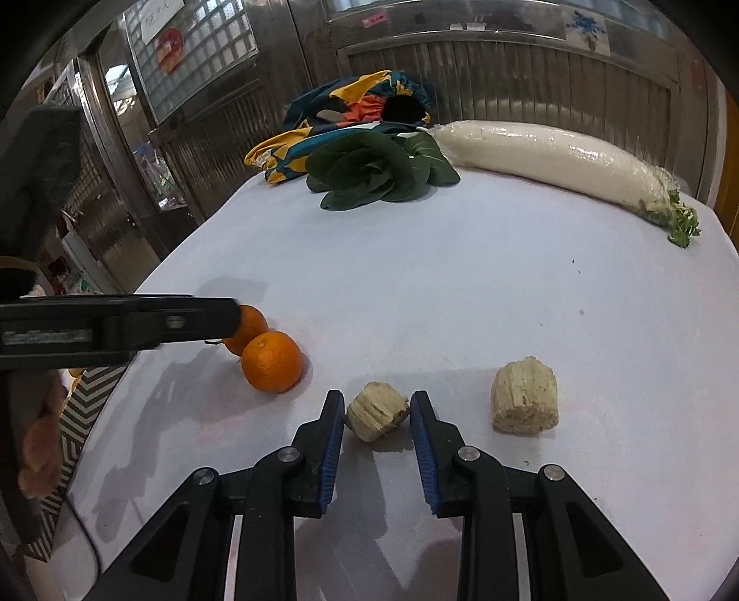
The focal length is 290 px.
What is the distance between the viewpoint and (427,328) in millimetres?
159

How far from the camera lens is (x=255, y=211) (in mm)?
342

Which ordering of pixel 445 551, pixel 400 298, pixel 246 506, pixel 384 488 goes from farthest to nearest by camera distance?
1. pixel 400 298
2. pixel 384 488
3. pixel 445 551
4. pixel 246 506

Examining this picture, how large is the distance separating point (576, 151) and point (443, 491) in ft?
1.05

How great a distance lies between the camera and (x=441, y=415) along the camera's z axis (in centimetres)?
12.5

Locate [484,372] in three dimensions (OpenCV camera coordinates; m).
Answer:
(0.056, 0.022, 0.134)

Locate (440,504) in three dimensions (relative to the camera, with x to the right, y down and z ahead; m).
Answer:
(0.018, 0.047, 0.065)

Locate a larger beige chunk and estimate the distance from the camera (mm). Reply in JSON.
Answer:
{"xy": [524, 400], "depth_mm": 95}

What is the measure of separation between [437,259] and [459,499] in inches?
6.43

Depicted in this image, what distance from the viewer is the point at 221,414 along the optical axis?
5.86 inches

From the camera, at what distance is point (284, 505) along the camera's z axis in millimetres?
62

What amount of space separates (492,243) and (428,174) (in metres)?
0.11

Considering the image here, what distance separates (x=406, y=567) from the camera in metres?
0.08

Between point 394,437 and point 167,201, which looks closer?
point 394,437

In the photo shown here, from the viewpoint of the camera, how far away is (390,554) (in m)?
0.09

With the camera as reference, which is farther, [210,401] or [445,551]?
[210,401]

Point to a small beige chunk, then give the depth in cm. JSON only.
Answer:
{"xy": [377, 417], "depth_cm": 10.9}

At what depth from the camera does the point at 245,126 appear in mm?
575

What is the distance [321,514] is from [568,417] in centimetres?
11.5
